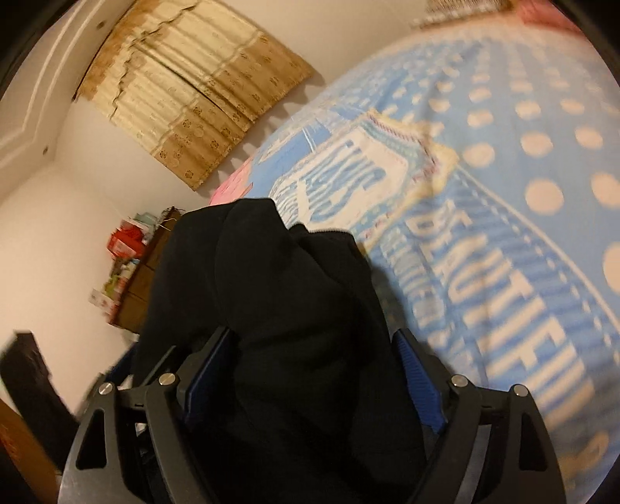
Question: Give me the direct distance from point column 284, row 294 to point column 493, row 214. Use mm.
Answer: 132 millimetres.

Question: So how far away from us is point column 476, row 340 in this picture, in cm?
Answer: 9 centimetres.

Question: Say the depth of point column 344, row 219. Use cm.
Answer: 22 centimetres.

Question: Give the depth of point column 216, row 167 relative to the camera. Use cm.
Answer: 184 centimetres.

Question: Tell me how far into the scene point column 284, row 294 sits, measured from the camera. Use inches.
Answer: 4 inches.

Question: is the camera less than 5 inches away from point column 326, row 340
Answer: Yes.

